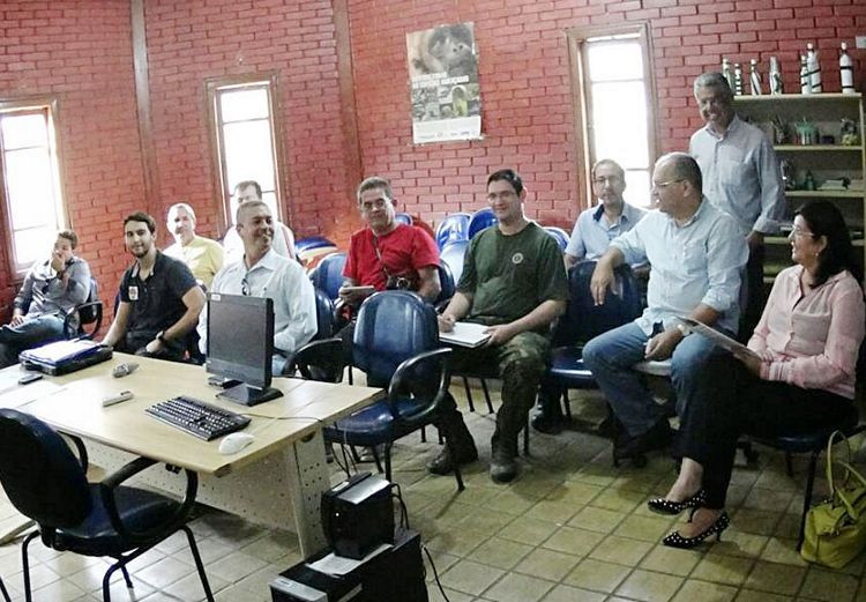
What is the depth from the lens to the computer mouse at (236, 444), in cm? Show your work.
Edges: (218, 450), (253, 435)
Physical size across the line of sight ≈ 12.5 cm
Size in the image = √((253 - 218)² + (450 - 435)²) = 38 px
Focal length ≈ 930 px
Depth = focal length × physical size / size in the image = 930 × 12.5 / 38 = 305.9 cm
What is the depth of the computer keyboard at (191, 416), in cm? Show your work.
Edges: (146, 410), (250, 422)
Physical size across the line of sight ≈ 37.5 cm
Size in the image = √((250 - 146)² + (422 - 410)²) = 105 px
Depth = focal length × physical size / size in the image = 930 × 37.5 / 105 = 332.1 cm
